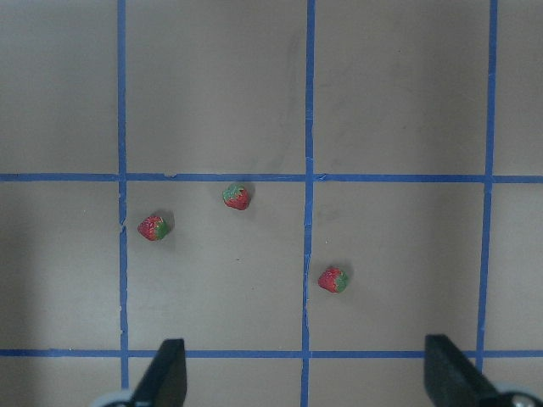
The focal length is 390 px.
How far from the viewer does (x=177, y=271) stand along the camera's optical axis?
516mm

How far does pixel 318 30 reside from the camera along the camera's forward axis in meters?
0.499

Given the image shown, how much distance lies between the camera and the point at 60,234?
0.511m

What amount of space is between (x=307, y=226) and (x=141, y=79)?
0.934 ft

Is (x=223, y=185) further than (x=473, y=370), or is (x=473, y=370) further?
(x=223, y=185)

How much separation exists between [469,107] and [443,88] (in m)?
0.042

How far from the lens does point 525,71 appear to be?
0.503 metres

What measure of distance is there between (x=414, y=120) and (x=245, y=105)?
0.218 meters

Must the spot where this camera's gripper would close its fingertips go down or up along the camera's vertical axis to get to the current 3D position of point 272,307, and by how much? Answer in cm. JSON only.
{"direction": "down", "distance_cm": 7.8}

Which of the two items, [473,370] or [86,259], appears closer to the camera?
[473,370]

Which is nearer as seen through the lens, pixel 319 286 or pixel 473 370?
pixel 473 370

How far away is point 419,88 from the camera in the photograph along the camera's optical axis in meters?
0.504

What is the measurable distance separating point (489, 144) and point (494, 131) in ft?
0.057

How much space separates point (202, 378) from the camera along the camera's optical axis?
1.724 feet

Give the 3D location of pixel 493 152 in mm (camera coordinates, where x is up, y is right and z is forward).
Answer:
(69, 286, 510)

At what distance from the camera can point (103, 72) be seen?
49.9 cm

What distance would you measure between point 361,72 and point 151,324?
16.80 inches

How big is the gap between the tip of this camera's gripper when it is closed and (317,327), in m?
0.380

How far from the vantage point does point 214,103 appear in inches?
19.81

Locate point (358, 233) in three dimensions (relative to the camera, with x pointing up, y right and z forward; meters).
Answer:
(-0.037, 0.112, 0.516)

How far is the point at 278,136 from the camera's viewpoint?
1.663 feet

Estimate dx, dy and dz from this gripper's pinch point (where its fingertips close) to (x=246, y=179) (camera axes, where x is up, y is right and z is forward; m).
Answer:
(0.091, -0.046, 0.350)

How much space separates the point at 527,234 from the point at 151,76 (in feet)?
1.738

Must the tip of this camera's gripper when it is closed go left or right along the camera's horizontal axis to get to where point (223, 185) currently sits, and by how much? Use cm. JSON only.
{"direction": "left", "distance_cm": 7.6}

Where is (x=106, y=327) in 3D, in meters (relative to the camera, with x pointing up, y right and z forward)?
(-0.162, -0.219, 0.519)
